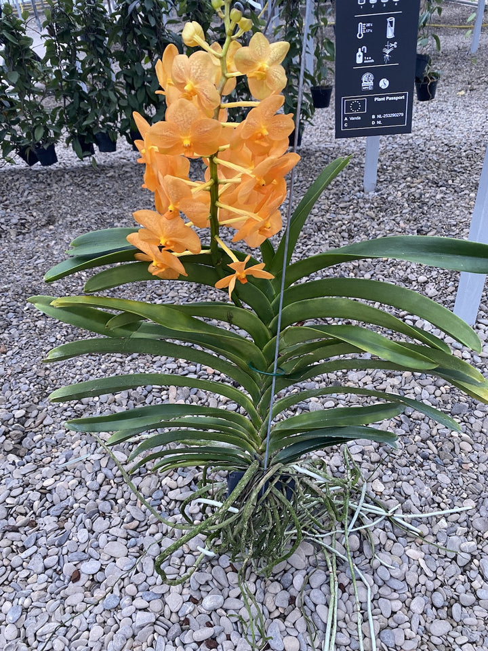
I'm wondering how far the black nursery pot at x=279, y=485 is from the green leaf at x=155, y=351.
~28.6 cm
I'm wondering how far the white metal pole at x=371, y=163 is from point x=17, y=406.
~104.8 cm
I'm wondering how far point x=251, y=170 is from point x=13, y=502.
~71.2 cm
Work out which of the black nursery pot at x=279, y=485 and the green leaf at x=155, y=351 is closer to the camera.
the green leaf
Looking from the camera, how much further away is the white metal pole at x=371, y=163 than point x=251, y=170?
~117.2 cm
